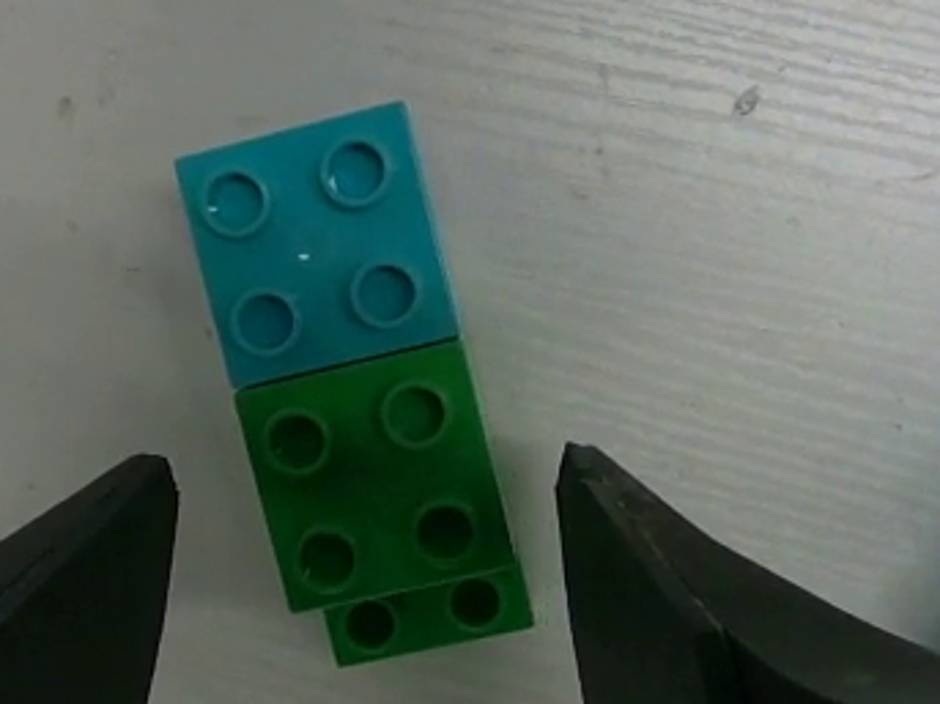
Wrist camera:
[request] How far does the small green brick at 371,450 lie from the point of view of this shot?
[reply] ~14.2 cm
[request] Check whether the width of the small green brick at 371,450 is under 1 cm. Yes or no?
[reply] No
